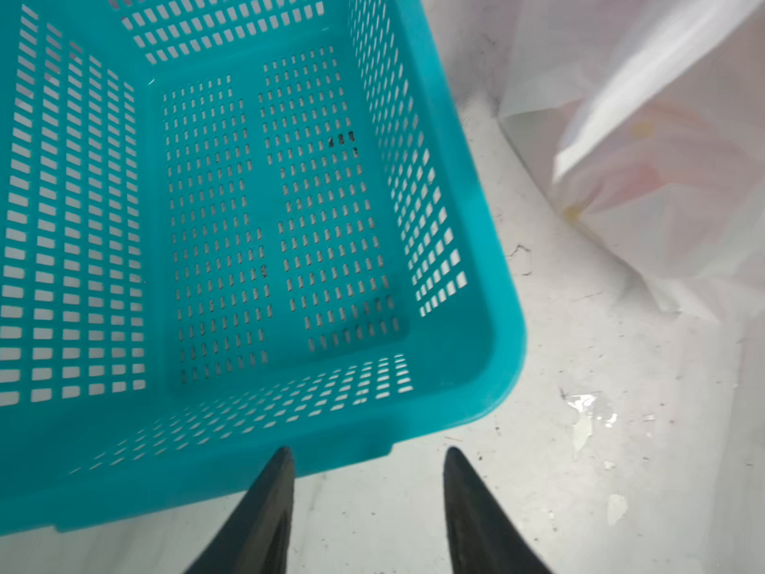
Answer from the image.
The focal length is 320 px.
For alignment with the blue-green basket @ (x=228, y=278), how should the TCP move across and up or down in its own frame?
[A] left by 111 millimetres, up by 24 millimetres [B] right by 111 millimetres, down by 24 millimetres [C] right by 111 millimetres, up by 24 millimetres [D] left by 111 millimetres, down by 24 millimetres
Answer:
D
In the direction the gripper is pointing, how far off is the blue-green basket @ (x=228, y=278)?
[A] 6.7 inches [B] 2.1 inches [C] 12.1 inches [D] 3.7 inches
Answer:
A
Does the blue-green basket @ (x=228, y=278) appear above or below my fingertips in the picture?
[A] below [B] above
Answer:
B
